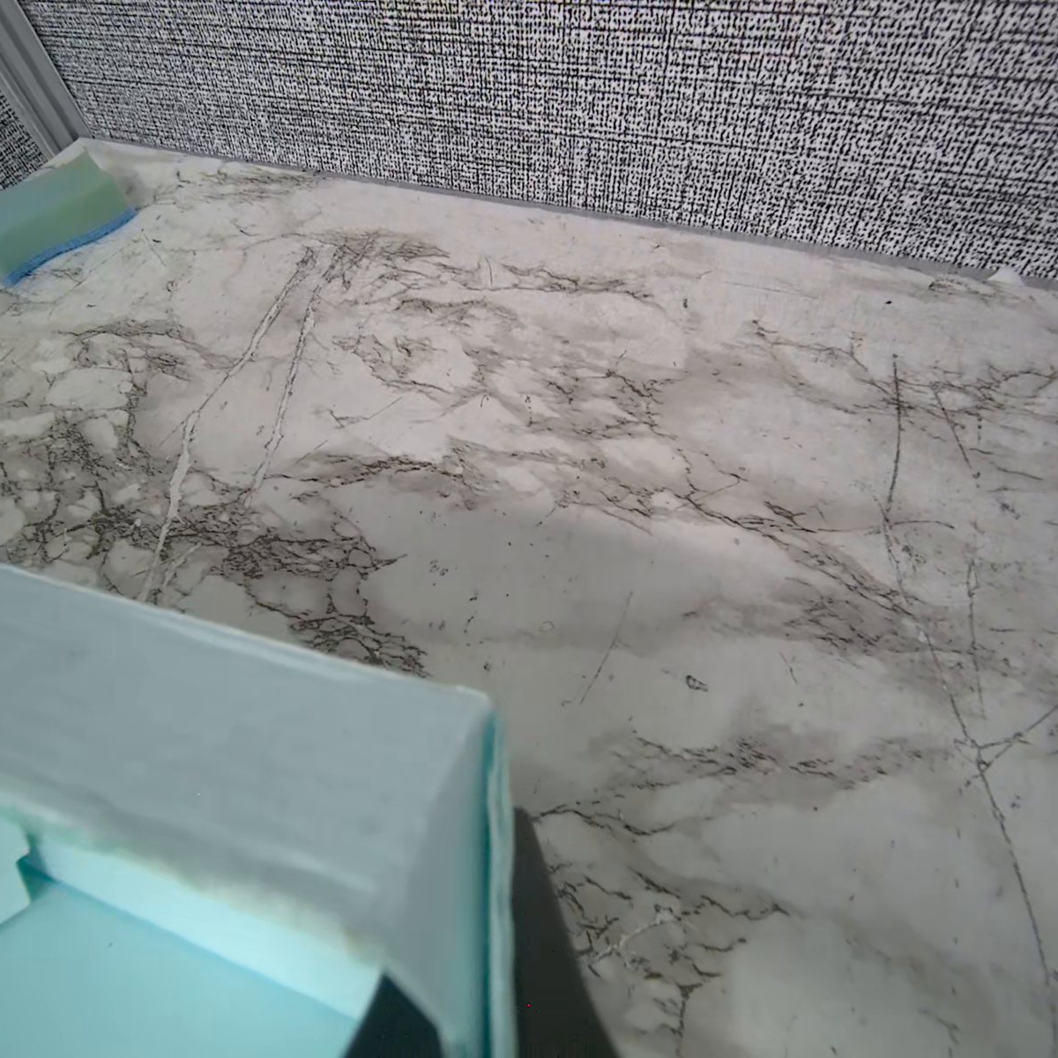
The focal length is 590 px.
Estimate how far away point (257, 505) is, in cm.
31.4
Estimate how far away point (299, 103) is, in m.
0.498
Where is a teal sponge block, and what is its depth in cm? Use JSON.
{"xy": [67, 207], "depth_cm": 45.0}
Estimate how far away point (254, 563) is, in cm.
29.4
